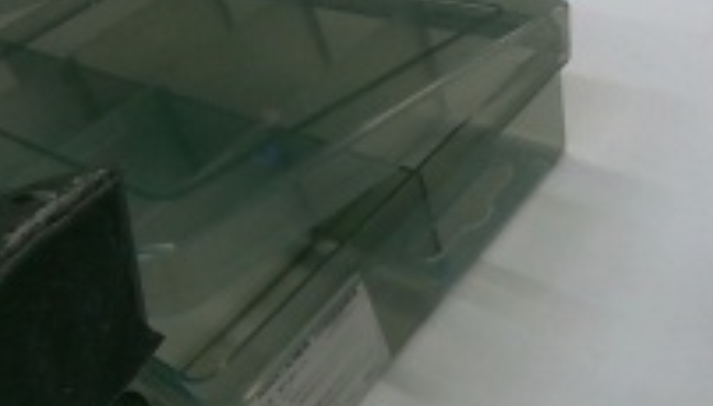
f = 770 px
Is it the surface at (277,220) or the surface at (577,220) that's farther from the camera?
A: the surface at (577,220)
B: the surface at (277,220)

A

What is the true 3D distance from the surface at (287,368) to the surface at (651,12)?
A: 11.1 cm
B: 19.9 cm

B

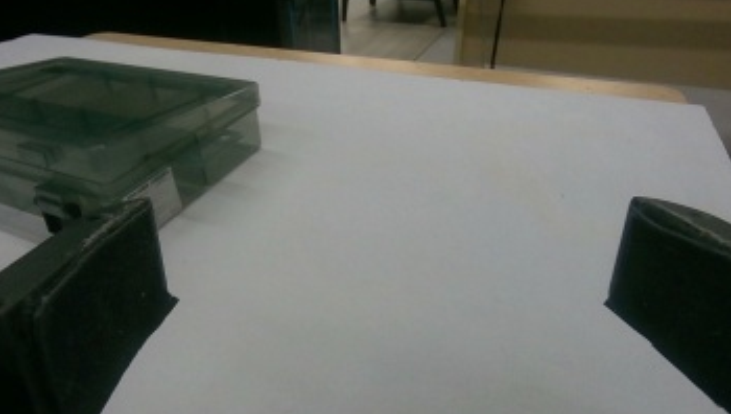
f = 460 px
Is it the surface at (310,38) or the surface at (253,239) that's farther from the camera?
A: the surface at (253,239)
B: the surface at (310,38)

B

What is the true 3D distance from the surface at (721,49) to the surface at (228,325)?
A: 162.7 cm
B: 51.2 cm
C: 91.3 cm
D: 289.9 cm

A

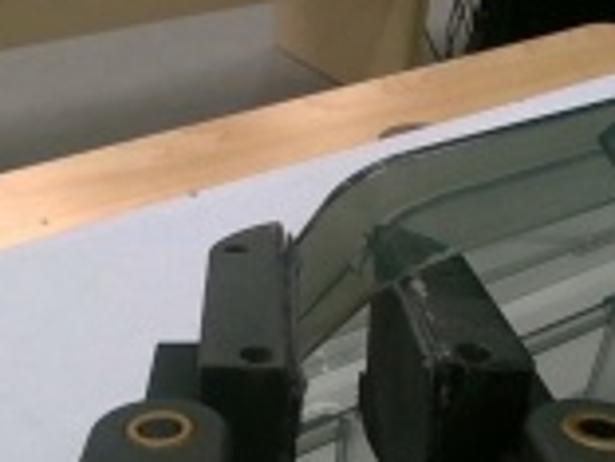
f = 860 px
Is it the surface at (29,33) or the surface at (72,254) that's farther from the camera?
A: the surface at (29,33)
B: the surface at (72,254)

A

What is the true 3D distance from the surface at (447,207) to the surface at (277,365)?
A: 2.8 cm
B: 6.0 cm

A

